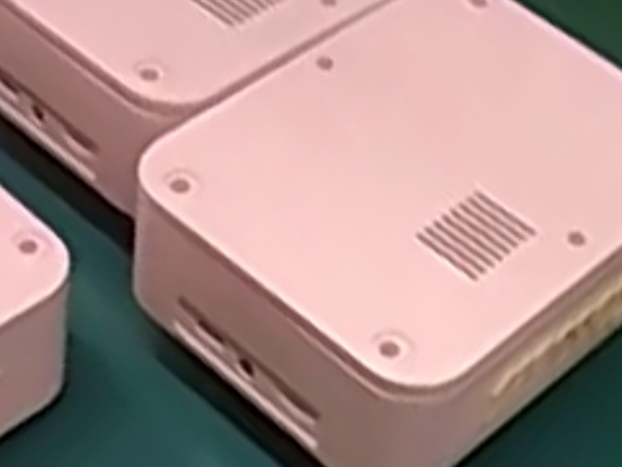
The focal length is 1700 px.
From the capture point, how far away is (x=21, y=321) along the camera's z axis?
1.298 feet

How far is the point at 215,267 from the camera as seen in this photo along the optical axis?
40.3 centimetres

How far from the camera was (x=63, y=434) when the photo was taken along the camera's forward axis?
16.76 inches

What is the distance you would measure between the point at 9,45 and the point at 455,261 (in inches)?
5.64

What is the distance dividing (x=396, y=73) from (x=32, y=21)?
0.097 meters

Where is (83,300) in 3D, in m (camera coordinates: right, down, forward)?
(-0.059, 0.017, 0.437)

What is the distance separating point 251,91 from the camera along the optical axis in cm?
42.7

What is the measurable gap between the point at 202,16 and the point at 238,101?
0.037 m

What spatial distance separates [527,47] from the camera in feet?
1.480

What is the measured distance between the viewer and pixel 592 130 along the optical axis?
0.429m

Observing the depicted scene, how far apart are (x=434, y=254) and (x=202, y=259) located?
56mm

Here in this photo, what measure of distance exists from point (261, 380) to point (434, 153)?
0.233 feet

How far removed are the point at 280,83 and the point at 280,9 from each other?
0.088 feet

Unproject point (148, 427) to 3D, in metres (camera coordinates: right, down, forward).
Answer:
(-0.041, 0.048, 0.425)

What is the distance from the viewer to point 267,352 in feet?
1.302

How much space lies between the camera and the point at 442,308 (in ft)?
1.265

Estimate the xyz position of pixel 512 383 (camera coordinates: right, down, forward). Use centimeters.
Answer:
(4.7, 3.5, 40.1)

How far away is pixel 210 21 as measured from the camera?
449 mm
